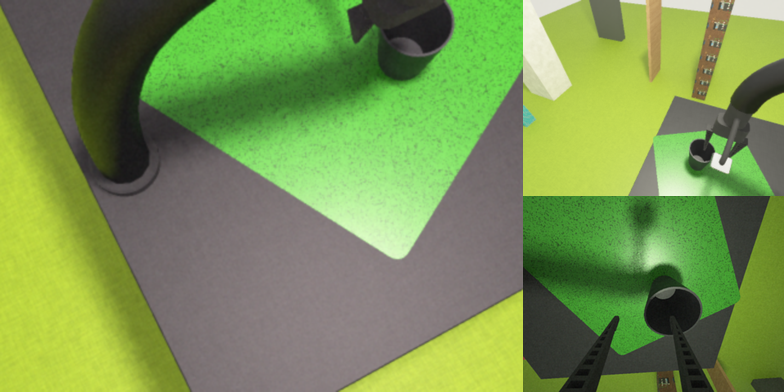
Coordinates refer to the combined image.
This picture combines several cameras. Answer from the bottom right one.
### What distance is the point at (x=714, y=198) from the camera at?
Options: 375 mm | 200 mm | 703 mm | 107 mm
200 mm

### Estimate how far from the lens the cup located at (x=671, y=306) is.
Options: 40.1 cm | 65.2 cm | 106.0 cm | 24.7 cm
24.7 cm

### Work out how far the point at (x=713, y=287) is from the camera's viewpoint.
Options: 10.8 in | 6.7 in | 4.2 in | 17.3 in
10.8 in

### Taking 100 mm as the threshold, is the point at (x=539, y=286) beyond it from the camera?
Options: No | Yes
Yes

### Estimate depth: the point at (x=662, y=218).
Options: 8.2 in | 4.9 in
8.2 in

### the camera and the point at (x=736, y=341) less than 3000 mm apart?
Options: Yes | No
Yes

